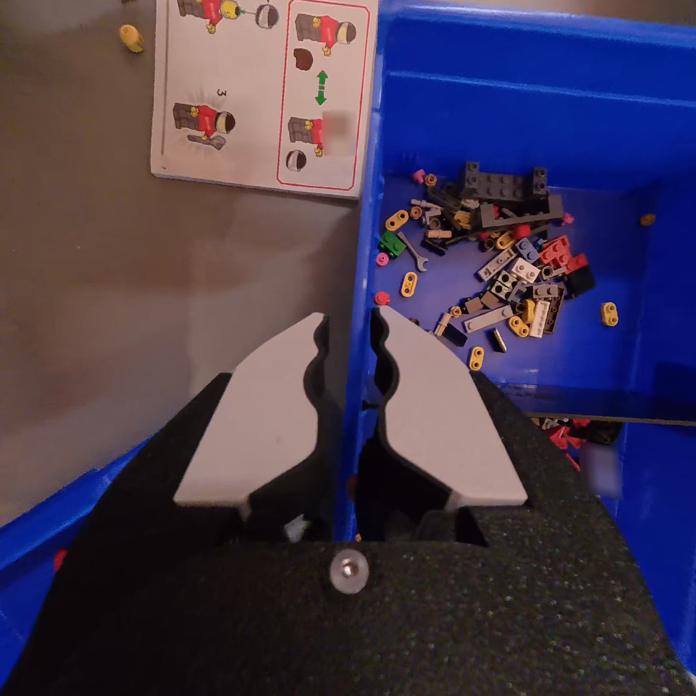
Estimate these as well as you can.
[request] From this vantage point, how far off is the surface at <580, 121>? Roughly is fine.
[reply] Close to 15 centimetres.
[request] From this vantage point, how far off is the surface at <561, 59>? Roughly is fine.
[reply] Close to 12 centimetres.
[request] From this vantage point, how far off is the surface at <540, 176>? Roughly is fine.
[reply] Close to 19 centimetres.
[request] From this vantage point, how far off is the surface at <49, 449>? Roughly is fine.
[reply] Close to 23 centimetres.
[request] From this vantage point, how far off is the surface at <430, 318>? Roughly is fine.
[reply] Close to 22 centimetres.
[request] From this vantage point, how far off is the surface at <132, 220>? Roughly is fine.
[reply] Close to 21 centimetres.
